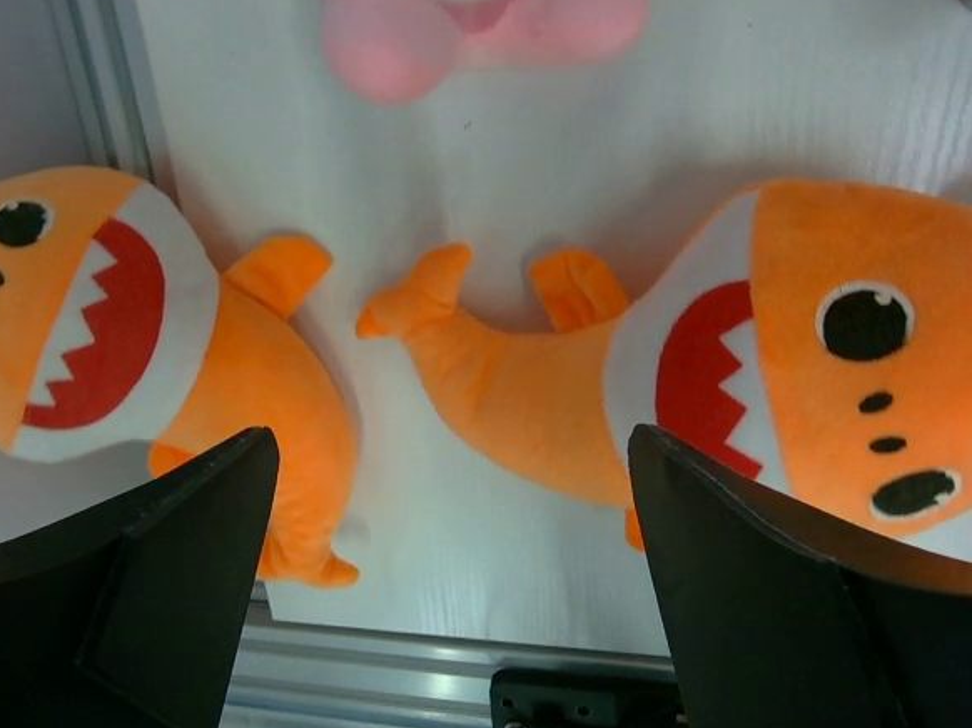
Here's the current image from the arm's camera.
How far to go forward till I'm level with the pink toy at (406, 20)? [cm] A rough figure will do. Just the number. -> 11
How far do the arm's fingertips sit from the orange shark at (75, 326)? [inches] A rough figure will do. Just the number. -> 6
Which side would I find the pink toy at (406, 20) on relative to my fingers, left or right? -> left
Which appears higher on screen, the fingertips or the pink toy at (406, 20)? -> the pink toy at (406, 20)
